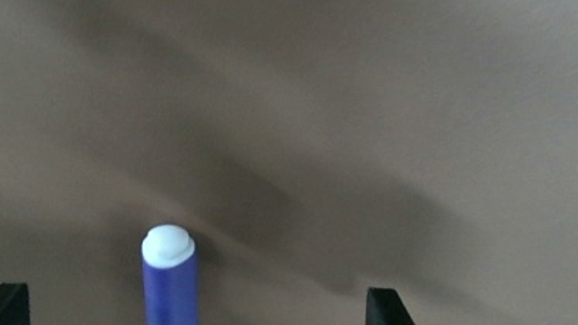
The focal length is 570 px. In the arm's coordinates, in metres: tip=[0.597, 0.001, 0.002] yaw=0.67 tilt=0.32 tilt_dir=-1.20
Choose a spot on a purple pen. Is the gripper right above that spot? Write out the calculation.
Purple pen: pixel (169, 261)
Spot straight below the gripper: (202, 284)
Offset right in the picture ≈ -0.008 m
Offset up in the picture ≈ 0.013 m
Picture right, in the arm's axes = (cos(yaw), sin(yaw)) = (cos(0.67), sin(0.67)) = (0.784, 0.621)
Picture up, in the arm's axes = (-sin(yaw), cos(yaw)) = (-0.621, 0.784)
Move = offset right × picture right + offset up × picture up = -0.008 × (0.784, 0.621) + 0.013 × (-0.621, 0.784) = (-0.014, 0.005) m
Goal = tip + move = (0.597, 0.001) + (-0.014, 0.005) = (0.583, 0.006) m
Distance to move = √((-0.014)² + 0.005²) = 0.015 m
Lined up (within 0.02 m)? 0.015 < 0.02, so yes
